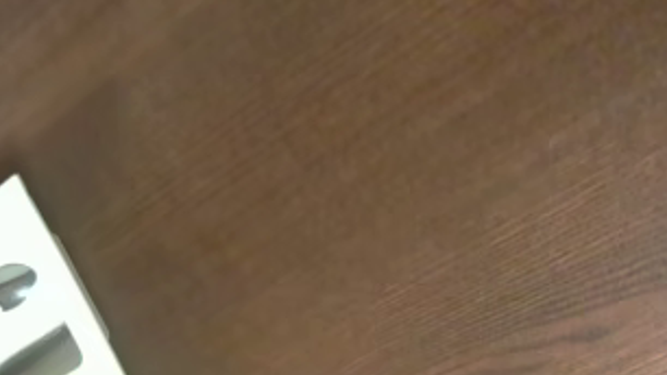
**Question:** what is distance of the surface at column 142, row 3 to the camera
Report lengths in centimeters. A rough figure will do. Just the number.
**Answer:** 43

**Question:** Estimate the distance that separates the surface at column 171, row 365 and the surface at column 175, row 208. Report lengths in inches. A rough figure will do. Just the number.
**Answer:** 4

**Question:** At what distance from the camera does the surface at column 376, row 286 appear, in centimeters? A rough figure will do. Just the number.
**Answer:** 40

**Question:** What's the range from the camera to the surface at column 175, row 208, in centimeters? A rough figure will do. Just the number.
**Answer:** 42

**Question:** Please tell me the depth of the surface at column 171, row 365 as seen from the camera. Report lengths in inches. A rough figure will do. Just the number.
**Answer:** 17

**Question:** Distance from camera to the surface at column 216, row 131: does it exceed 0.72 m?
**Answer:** no

